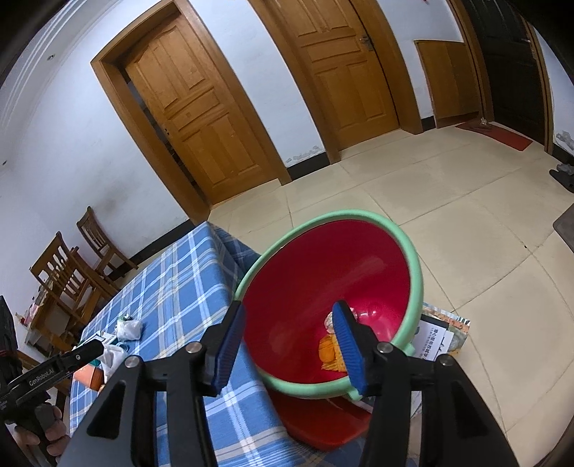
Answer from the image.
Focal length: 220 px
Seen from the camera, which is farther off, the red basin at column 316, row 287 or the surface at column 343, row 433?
red basin at column 316, row 287
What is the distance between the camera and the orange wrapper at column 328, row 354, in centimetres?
40.1
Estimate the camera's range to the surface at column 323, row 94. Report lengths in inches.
60.4
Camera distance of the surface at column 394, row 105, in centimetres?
162.4
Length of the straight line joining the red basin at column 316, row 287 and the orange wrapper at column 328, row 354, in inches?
5.5
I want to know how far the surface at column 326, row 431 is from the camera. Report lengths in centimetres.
19.0
